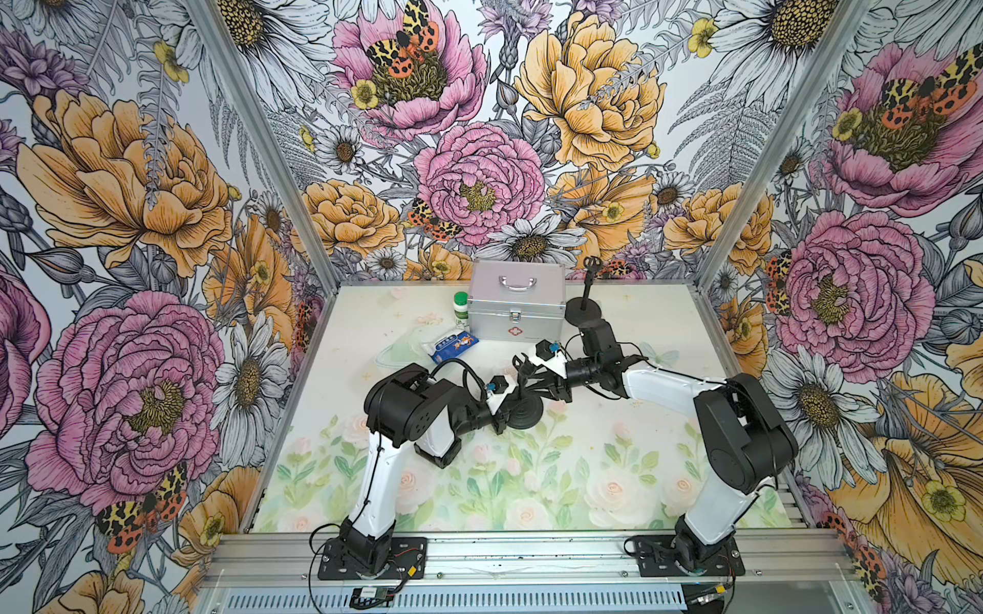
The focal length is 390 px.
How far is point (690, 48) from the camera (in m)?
0.786
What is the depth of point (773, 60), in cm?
80.6
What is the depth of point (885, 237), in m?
0.681
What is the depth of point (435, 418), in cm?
62.8
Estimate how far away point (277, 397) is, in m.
0.977
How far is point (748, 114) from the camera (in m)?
0.885
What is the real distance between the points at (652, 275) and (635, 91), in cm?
58.7
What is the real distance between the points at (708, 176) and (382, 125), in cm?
81.8
